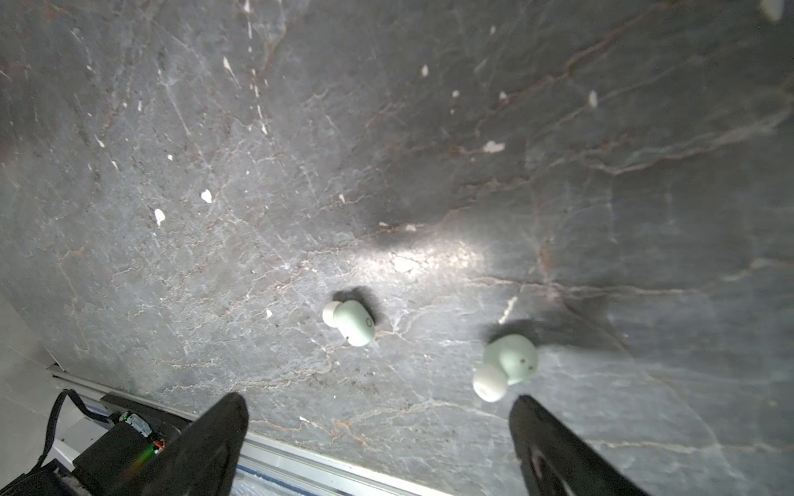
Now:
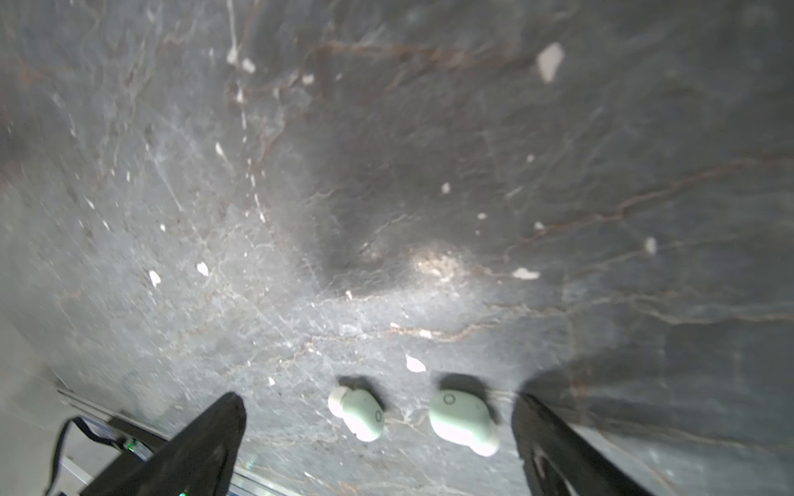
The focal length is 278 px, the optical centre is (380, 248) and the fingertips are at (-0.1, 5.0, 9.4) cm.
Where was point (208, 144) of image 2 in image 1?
[217, 60]
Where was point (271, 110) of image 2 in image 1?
[274, 15]
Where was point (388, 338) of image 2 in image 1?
[378, 240]
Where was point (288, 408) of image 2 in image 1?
[284, 342]
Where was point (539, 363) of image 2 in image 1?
[508, 239]
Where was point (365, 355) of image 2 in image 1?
[357, 263]
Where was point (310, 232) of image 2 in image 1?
[307, 137]
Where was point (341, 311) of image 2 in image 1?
[335, 219]
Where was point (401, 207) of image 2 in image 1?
[387, 97]
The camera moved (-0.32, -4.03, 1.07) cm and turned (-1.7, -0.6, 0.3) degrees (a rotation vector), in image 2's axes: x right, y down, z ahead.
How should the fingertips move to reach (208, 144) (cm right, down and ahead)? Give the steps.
Same point in image 1: (217, 60)
Lens distortion: small
Corrected for the turn = (217, 60) rotated by (1.7, 0.6, -0.3) degrees = (217, 50)
Disparity in y = 50 - 144 = -94 px
Pixels from centre = 50 - 248 = -198 px
Depth = (focal length * move down - pixels from centre * move ahead) / disparity = (278 * (-4.03) - (-198) * 1.07) / (-94) = (-1120.34 - (-211.86)) / (-94) = -908.48 / (-94) = 9.7 cm
Right of the camera: about -6.0 cm
Down from the camera: about -3.4 cm
From the fingertips = (right, down, depth) - fingertips = (-6.0, -3.4, 9.7) - (-0.1, 5.0, 9.4) = (-5.9, -8.4, 0.3) cm
Between the fingers? no
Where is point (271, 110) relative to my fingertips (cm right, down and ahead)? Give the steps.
Same point in image 1: (274, 15)
Lens distortion: small, but non-square pixels can throw off triangulation
Estimated depth: about 8.7 cm
Right of the camera: about -3.4 cm
Down from the camera: about -4.1 cm
From the fingertips = (right, down, depth) - fingertips = (-3.4, -4.1, 8.7) - (-0.1, 5.0, 9.4) = (-3.3, -9.1, -0.7) cm
Between the fingers? no
